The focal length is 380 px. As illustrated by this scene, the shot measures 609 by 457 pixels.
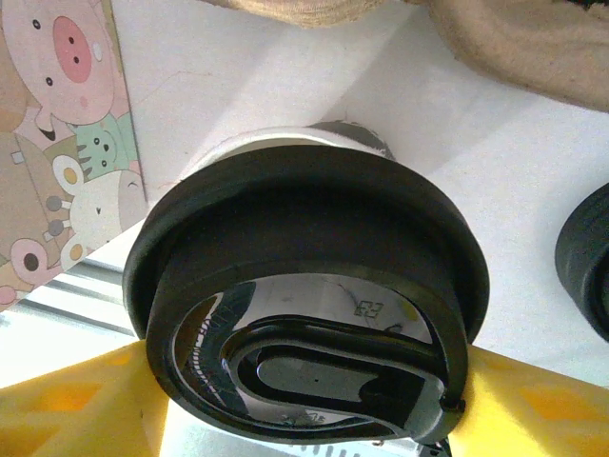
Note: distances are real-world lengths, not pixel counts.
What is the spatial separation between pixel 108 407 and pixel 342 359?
4.7 centimetres

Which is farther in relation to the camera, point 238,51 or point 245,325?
point 238,51

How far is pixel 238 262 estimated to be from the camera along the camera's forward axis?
0.066 metres

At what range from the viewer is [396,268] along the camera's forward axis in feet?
0.217

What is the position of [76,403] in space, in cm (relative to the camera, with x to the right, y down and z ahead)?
(-4.4, 3.4, 7.2)

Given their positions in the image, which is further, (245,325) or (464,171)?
(464,171)

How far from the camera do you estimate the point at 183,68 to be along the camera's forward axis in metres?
0.208

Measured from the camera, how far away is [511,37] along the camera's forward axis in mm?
101

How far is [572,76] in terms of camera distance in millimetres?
100

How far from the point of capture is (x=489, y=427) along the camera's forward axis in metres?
0.070

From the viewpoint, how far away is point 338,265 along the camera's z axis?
65mm

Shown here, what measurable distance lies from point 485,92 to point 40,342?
39.5 cm

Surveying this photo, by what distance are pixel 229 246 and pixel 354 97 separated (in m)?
0.149

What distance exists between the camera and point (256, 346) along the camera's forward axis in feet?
0.257

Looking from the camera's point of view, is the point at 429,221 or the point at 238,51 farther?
the point at 238,51

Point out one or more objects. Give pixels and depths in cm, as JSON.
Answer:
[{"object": "black lid", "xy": [304, 287], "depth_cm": 7.4}]

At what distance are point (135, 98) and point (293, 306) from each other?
0.199 meters

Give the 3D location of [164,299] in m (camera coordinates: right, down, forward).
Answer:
(-0.027, 0.014, 0.072)
